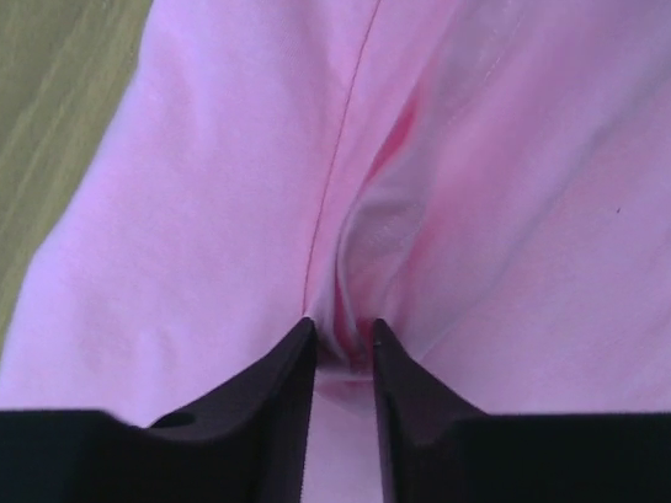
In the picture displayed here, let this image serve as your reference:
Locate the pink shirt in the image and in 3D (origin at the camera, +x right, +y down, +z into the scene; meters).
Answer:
[518,190], at (0.055, -0.018, 0.142)

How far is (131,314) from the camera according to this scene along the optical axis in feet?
0.541

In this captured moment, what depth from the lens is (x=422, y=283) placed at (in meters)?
0.149

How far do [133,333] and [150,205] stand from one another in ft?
0.149

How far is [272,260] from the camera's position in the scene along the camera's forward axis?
0.150 meters

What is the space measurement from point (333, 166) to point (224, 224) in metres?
0.038

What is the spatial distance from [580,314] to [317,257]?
0.287 feet

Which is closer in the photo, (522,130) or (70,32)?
(522,130)

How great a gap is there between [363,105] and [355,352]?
0.075 metres

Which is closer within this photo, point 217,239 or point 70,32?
point 217,239

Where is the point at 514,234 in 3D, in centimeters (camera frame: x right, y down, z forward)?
(5.5, -0.5, 14.5)

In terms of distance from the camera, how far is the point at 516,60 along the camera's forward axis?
0.138 m

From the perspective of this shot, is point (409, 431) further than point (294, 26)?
No

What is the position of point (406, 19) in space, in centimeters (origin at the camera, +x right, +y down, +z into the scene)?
(2.1, -6.8, 14.1)

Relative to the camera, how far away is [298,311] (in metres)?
0.151

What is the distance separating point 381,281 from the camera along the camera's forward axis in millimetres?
149

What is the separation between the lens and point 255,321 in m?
0.153

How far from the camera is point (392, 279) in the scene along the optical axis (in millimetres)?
149
